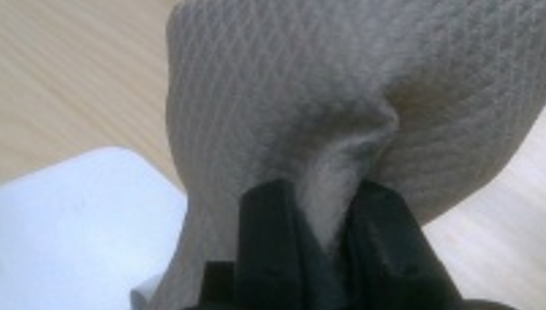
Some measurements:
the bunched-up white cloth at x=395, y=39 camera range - 92 mm
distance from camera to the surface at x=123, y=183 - 260 mm
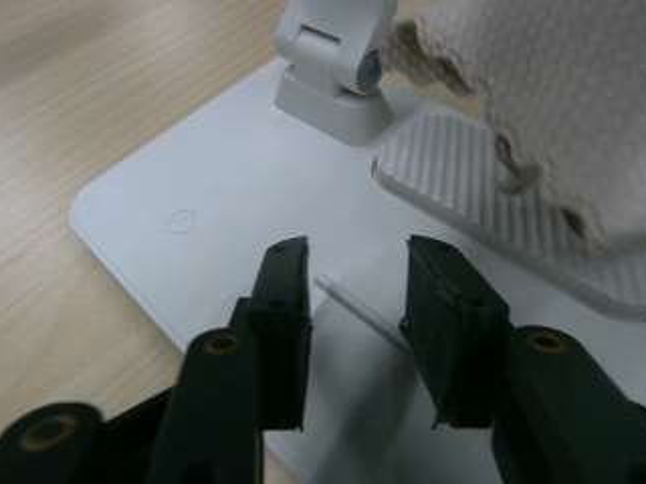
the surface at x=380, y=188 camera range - 140 mm
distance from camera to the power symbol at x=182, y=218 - 142 mm
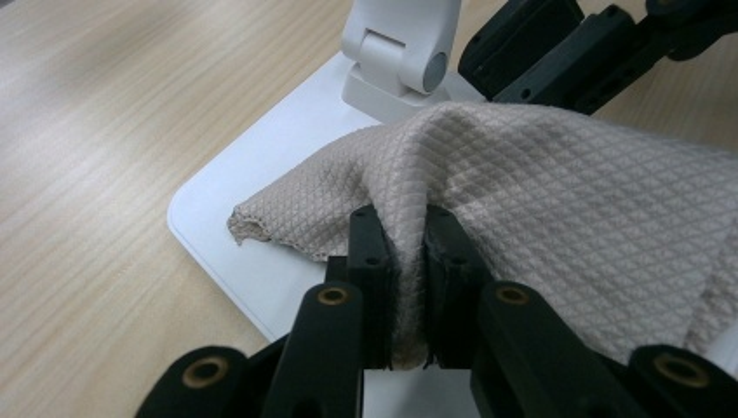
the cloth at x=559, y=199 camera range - 82 mm
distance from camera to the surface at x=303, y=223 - 101 mm
